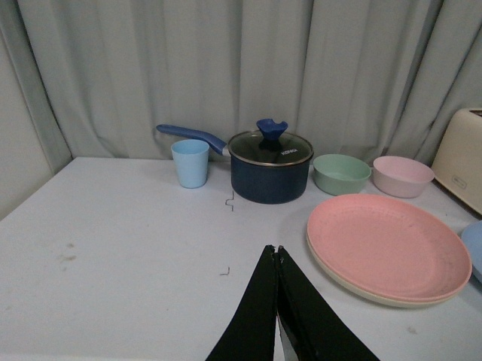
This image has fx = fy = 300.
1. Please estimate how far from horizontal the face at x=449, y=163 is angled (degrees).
87
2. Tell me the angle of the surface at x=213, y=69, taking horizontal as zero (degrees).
86
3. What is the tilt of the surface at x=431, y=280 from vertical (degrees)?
74
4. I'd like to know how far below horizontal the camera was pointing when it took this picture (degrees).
31
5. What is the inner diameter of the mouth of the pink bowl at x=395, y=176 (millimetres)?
113
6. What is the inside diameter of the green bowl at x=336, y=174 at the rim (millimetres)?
110
